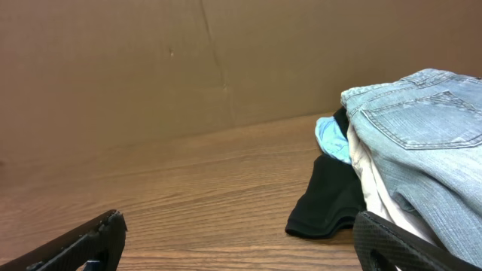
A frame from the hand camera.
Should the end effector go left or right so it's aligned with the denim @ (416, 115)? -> Right.
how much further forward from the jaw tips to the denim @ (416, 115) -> Approximately 24.2 centimeters.
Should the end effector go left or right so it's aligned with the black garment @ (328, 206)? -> Hmm, right.
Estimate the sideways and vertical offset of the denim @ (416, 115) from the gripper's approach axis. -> To line the gripper up with the denim @ (416, 115) in its own frame, it should move 24.1 centimeters to the right and 4.3 centimeters down.
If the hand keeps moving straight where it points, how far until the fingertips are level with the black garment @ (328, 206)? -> 17.9 centimeters along the approach axis.
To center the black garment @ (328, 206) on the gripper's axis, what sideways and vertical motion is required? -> Go 11.6 centimeters to the right and 14.6 centimeters down.
